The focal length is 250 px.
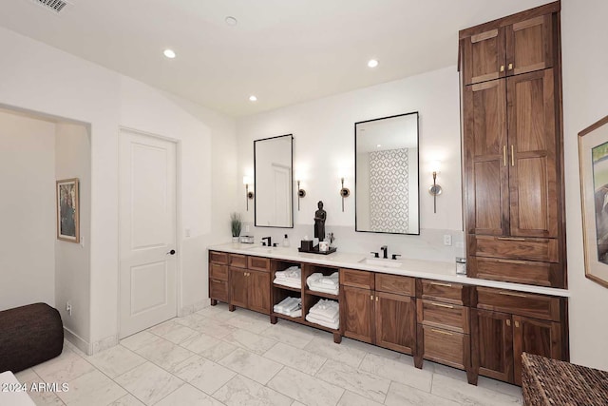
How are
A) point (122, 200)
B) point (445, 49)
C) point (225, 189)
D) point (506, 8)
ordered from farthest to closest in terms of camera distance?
point (225, 189) → point (122, 200) → point (445, 49) → point (506, 8)

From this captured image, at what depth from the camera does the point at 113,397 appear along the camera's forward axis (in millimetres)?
2090

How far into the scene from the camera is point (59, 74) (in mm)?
2510

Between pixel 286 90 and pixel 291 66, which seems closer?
pixel 291 66

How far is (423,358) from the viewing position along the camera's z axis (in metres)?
2.41

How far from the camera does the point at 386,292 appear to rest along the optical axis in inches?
101

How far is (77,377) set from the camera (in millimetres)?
2348

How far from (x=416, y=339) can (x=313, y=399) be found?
1.10 m

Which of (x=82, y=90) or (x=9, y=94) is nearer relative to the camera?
(x=9, y=94)

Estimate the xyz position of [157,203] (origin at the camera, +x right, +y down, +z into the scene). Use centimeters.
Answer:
(-197, 1, 342)

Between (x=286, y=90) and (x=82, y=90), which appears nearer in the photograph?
(x=82, y=90)

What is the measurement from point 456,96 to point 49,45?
13.7 feet

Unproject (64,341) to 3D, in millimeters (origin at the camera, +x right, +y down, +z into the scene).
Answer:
(-2768, 1601, 2941)

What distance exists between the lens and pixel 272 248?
12.5ft

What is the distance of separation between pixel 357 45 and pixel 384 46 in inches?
10.5

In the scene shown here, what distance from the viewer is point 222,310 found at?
12.5 feet

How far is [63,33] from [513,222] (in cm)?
423

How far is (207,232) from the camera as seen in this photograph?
401cm

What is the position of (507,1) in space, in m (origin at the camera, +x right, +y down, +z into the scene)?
(1.57, -1.55, 1.96)

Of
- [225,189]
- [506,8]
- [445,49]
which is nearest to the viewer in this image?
[506,8]

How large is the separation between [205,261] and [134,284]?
101 cm

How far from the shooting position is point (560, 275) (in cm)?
192

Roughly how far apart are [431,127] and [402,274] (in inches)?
68.1
